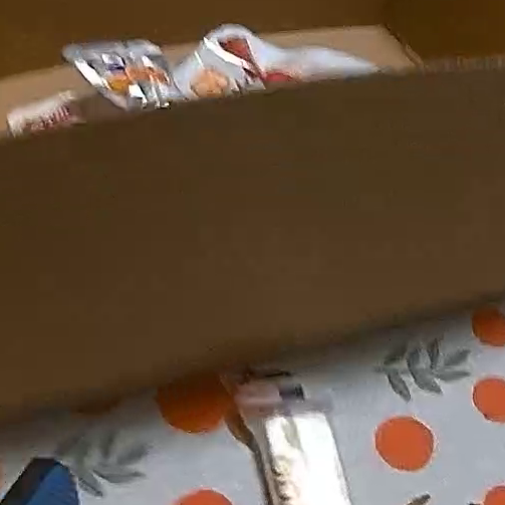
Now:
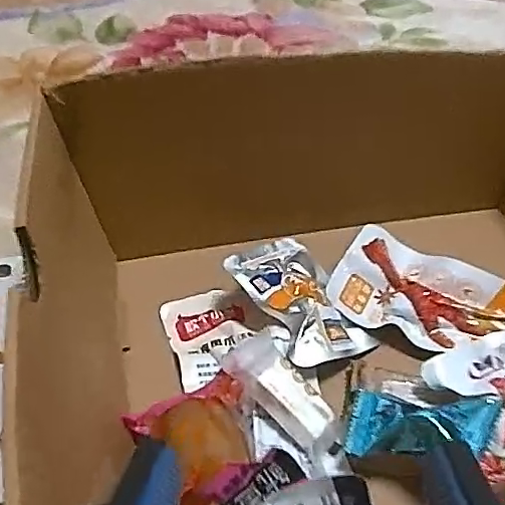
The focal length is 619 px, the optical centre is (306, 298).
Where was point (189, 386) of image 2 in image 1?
hidden
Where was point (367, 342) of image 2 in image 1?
hidden
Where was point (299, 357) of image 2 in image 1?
hidden
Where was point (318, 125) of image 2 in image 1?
out of view
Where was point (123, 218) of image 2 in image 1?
out of view
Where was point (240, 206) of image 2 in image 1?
[97, 16]
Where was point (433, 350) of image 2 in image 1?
hidden
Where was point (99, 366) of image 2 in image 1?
out of view
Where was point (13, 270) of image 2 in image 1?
out of view
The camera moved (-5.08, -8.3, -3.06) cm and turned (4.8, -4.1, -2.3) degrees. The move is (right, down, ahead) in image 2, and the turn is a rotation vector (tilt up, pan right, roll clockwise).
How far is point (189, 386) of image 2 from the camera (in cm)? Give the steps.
In image 1: hidden, so can't triangulate
Estimated depth ≈ 30.8 cm
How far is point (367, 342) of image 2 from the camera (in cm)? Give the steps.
In image 1: hidden, so can't triangulate
Estimated depth ≈ 33.3 cm
